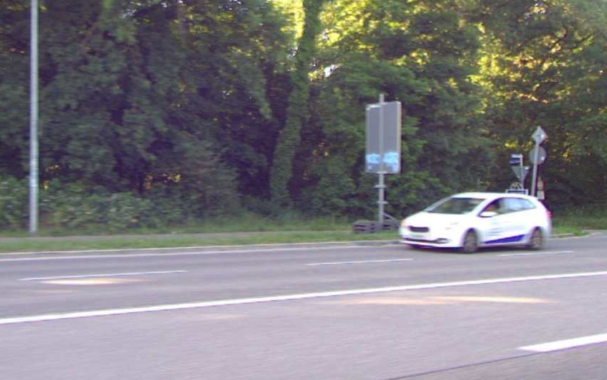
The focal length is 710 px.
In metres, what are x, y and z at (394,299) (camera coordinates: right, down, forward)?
(1.12, 1.37, 9.62)

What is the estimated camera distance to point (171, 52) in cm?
2205

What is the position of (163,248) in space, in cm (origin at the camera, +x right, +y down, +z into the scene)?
(-323, 128, 1597)

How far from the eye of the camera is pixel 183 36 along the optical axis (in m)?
27.3

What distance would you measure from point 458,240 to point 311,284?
351 inches

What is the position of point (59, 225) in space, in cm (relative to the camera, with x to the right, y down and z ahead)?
(-686, 98, 1908)

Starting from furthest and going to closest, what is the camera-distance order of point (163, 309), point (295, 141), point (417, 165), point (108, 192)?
point (295, 141), point (417, 165), point (108, 192), point (163, 309)

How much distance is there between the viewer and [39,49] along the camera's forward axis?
20.9 m

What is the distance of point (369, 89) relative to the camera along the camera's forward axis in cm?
2739

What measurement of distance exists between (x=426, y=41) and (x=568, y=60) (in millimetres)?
12922

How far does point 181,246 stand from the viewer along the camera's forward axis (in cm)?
1638

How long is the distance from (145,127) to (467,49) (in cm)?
1503

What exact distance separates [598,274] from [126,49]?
1479 centimetres

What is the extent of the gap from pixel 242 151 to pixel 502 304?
1933 cm

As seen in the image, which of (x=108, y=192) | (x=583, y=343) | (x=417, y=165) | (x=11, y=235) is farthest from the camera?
(x=417, y=165)

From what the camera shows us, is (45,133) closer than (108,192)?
Yes

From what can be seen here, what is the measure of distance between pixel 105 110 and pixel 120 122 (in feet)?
4.73

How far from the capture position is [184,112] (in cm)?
2613

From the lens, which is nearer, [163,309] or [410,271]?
[163,309]

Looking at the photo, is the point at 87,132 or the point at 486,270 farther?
the point at 87,132

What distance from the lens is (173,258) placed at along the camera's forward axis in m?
13.8

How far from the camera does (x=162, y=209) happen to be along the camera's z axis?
22849 mm

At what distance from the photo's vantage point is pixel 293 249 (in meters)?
16.8
